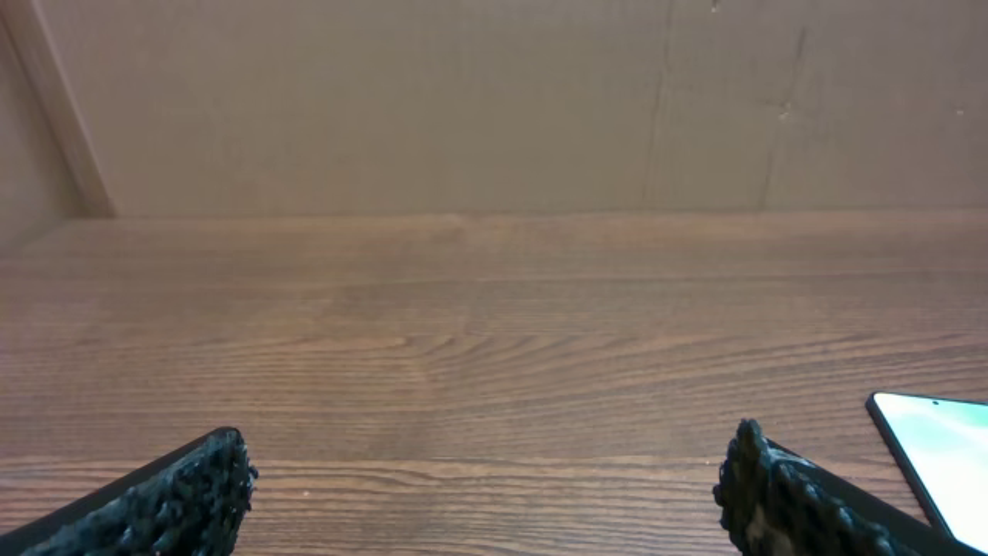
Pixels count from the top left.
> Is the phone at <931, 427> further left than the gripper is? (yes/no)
No.
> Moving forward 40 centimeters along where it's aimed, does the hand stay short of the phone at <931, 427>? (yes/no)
No.
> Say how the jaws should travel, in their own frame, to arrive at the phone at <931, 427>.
Right: 26.4 centimeters, down: 14.0 centimeters, forward: 16.1 centimeters.
